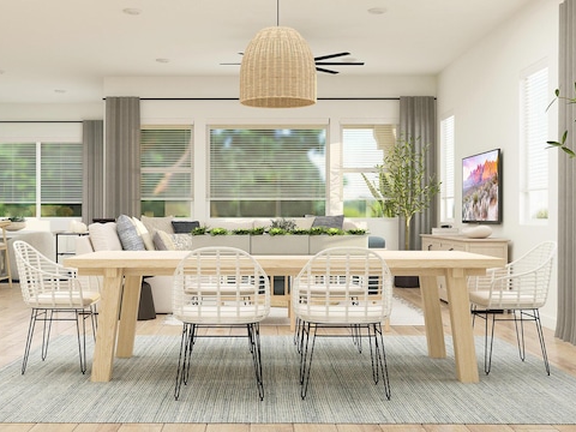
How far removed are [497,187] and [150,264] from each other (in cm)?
461

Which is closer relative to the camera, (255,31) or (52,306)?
(52,306)

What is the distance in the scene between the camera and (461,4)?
684 cm

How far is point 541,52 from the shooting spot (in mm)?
6527

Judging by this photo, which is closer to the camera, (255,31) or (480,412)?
(480,412)

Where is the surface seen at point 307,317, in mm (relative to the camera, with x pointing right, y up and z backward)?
(100, -516, -3680)

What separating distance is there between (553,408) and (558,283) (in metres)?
2.42

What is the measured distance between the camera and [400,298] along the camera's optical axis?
8387 millimetres

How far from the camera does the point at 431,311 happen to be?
4.80 metres

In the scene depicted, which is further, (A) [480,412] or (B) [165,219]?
(B) [165,219]

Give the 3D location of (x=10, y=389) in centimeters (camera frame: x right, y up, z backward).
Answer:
(-149, -93, -381)

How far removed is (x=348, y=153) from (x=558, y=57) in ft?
15.1

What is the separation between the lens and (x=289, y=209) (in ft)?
34.3

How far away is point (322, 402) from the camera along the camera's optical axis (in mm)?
3615

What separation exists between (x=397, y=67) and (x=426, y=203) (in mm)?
1864

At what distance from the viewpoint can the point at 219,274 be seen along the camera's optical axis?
3548 millimetres

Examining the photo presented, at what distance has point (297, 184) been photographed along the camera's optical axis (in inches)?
410

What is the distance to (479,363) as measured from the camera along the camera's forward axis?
463cm

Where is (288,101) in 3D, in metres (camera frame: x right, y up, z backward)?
(0.00, 0.73, -4.58)

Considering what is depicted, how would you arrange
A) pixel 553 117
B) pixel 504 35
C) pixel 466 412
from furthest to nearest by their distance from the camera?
pixel 504 35 > pixel 553 117 > pixel 466 412

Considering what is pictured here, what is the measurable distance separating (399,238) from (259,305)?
6.62 meters

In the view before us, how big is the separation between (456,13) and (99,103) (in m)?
7.06

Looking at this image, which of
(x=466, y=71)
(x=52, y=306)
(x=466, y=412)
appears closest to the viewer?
(x=466, y=412)
